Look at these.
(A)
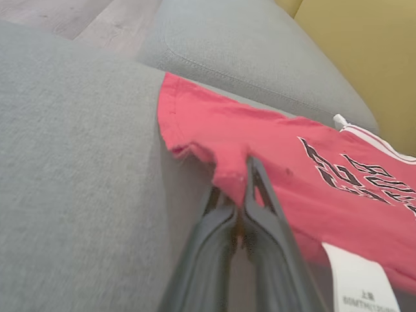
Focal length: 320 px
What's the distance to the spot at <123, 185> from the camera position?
0.230 meters
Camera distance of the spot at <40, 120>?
0.255 meters
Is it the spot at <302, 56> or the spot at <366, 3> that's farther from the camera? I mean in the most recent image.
The spot at <366, 3>
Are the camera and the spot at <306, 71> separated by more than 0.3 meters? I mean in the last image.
Yes
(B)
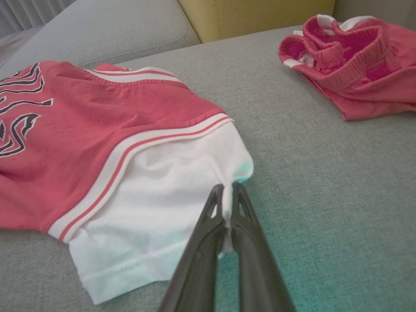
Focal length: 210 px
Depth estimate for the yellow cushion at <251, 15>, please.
0.468 meters
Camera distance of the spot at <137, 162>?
0.143 meters
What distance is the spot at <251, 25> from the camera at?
0.482 meters
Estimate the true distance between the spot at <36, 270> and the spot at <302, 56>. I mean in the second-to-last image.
0.758 meters
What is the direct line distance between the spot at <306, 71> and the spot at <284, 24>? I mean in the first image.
0.440 meters
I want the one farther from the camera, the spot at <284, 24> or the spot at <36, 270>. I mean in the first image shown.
The spot at <284, 24>
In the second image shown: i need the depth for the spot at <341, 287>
0.103 meters
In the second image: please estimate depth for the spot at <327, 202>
0.134 meters
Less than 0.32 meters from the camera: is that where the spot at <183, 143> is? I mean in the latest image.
Yes
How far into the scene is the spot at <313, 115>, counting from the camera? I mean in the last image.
0.189 meters
